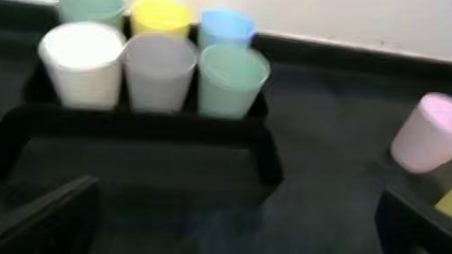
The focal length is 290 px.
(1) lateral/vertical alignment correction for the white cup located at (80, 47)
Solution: 15.0 centimetres to the left and 0.5 centimetres up in the tool frame.
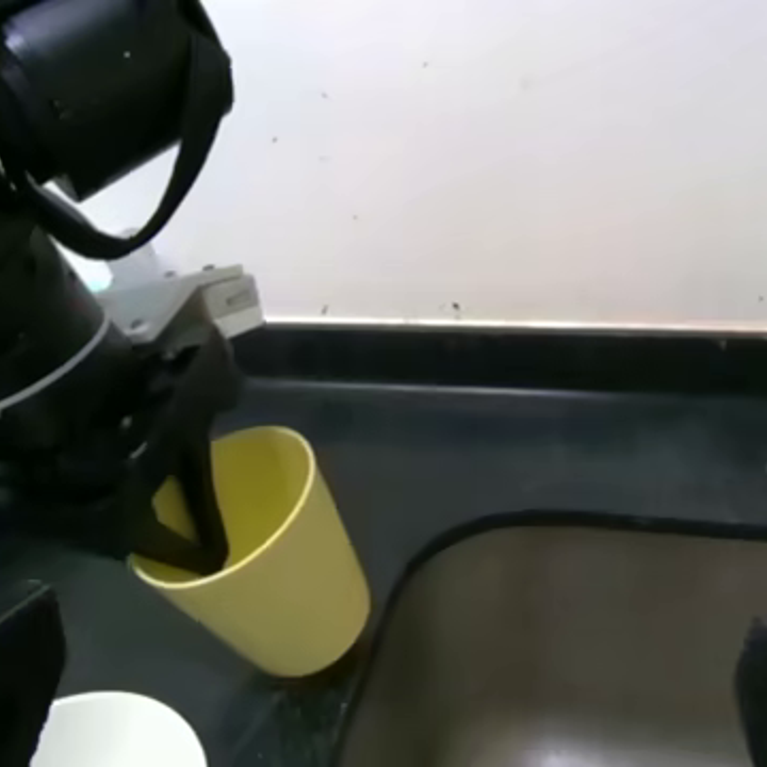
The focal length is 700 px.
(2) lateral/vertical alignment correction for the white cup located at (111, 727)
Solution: 11.1 centimetres to the left and 15.9 centimetres down in the tool frame.
